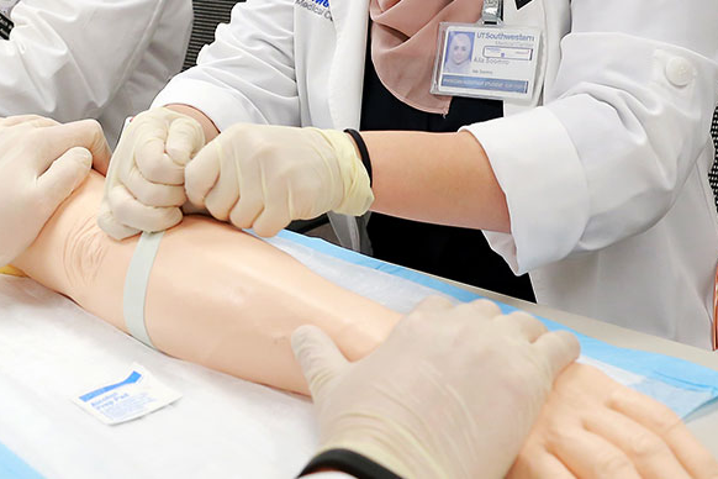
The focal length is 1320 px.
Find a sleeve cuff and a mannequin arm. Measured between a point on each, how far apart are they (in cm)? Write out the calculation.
Sleeve cuff: at (536, 187), depth ≈ 104.4 cm
Mannequin arm: at (193, 285), depth ≈ 100.8 cm
Offset across the image ≈ 28.3 cm
Depth offset = 104.4 − 100.8 = 3.6 cm
Total distance = √(offset across the image² + depth offset²) = √(28.3² + 3.6²) = 28.5 cm
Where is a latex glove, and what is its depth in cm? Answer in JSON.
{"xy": [3, 194], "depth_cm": 112.1}
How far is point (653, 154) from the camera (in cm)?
105.2
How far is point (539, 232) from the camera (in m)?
1.055
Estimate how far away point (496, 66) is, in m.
1.175
